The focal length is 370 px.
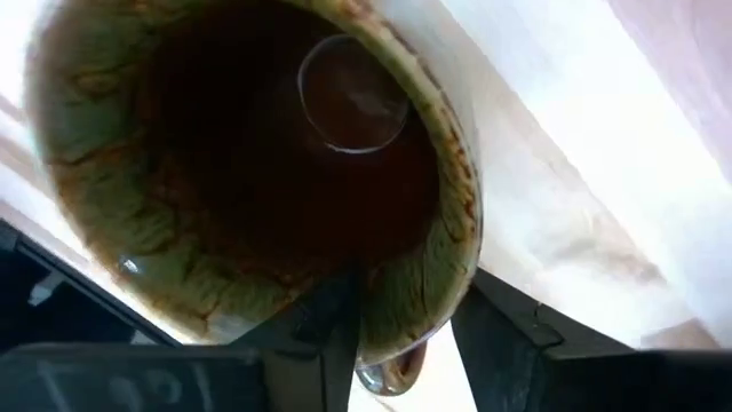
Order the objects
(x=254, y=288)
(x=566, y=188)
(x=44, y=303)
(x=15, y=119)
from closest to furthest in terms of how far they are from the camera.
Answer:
(x=254, y=288), (x=566, y=188), (x=15, y=119), (x=44, y=303)

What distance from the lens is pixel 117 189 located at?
0.093 meters

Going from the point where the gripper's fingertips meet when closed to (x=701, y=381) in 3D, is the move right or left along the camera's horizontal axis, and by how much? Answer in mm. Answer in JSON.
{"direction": "right", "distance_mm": 21}

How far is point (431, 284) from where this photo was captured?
8.4cm

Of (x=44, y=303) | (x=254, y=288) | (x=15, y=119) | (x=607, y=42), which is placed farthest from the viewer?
(x=44, y=303)

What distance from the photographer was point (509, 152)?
6.34 inches

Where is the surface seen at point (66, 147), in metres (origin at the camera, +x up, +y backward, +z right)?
(0.013, -0.081, -0.067)

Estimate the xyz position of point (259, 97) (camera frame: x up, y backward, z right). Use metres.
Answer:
(0.040, -0.135, -0.042)

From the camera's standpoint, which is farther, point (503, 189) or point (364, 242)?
point (503, 189)

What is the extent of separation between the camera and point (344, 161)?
15.5 cm

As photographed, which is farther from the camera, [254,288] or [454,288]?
[254,288]

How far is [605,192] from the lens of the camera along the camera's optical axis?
0.526ft

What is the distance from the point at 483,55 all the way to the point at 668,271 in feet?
0.436

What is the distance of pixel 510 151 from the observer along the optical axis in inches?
6.34

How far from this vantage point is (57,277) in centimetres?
28.9

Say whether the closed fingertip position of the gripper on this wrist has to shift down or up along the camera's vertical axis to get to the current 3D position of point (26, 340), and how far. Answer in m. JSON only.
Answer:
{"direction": "down", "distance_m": 0.087}

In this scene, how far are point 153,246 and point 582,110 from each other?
0.158 metres

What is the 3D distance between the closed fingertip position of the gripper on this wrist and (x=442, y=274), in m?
0.031

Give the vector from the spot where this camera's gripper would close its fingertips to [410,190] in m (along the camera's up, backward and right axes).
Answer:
(0.024, -0.023, 0.002)

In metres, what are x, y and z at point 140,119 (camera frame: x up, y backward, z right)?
(0.022, -0.094, -0.060)

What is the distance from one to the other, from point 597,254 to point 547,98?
80mm

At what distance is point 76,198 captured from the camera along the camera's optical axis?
8.5 centimetres

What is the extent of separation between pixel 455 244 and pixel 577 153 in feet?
0.367

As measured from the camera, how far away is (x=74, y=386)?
1.42 inches

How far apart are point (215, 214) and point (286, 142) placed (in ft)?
0.141

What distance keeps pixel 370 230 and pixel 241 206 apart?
0.044 meters
